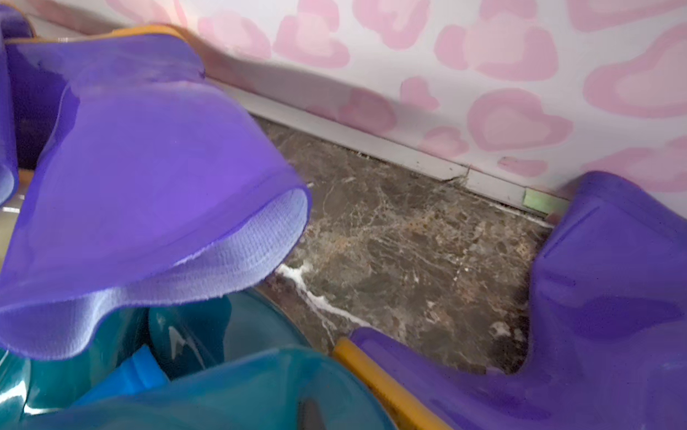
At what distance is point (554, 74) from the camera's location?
0.896 feet

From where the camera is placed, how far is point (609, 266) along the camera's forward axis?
32.9 centimetres

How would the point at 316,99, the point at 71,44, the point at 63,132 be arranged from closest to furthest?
the point at 63,132 → the point at 71,44 → the point at 316,99

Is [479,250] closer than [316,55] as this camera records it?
No

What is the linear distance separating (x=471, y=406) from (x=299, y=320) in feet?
0.450

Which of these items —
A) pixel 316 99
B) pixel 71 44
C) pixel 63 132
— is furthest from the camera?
pixel 316 99

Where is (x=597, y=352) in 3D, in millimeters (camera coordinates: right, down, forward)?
(168, 86, 280)

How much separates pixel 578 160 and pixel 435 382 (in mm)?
218

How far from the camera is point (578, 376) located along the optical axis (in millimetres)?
266

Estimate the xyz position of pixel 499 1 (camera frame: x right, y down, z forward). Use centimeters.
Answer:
(9.2, -12.1, 23.9)

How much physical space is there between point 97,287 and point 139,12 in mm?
298

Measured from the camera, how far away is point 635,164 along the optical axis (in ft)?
1.065

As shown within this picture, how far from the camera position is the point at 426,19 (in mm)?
262

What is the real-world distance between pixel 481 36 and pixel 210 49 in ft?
0.810

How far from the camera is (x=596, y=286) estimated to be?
0.322m

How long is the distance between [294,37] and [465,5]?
0.135 metres

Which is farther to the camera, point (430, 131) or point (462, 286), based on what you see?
point (430, 131)

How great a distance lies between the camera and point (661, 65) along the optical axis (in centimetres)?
24.7

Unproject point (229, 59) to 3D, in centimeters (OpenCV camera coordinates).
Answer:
(-11.7, -14.7, 35.8)

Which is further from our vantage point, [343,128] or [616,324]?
[343,128]

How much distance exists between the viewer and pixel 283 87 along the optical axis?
37.0 centimetres

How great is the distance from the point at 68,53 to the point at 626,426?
45.7 cm

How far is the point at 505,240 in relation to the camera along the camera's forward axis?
35.3cm
